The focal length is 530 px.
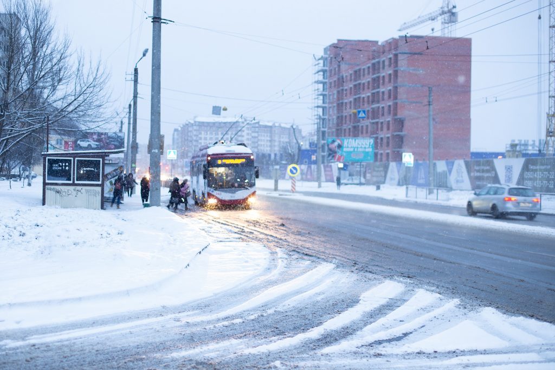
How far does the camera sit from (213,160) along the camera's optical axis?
90.9 feet

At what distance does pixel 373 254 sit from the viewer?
1259 centimetres

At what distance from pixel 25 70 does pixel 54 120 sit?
2060mm

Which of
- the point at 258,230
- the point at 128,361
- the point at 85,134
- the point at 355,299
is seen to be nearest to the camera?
the point at 128,361

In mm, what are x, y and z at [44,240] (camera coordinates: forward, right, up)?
(10617, -4705, -1123)

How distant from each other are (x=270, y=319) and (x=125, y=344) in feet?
6.33

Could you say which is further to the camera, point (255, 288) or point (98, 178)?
point (98, 178)

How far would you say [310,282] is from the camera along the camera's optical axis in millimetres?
9234

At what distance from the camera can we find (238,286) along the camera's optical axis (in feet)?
29.1

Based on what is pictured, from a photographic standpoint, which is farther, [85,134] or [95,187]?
[85,134]

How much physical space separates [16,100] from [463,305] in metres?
17.9

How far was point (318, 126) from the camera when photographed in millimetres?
57344

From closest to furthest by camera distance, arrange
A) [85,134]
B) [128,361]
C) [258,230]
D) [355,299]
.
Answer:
[128,361] → [355,299] → [258,230] → [85,134]

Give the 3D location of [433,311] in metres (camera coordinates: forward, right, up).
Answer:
(7.16, 2.12, -1.72)

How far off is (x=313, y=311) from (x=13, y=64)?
16.8 m

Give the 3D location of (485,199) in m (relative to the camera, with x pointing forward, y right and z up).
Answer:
(25.03, 9.90, -0.71)

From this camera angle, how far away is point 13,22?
754 inches

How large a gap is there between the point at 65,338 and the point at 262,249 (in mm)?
7600

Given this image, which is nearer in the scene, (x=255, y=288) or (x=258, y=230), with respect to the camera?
(x=255, y=288)

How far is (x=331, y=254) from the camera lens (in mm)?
12609

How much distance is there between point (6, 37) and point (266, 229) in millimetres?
11822

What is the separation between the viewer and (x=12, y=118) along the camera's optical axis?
20453 mm

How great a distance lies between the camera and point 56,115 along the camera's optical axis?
2109cm
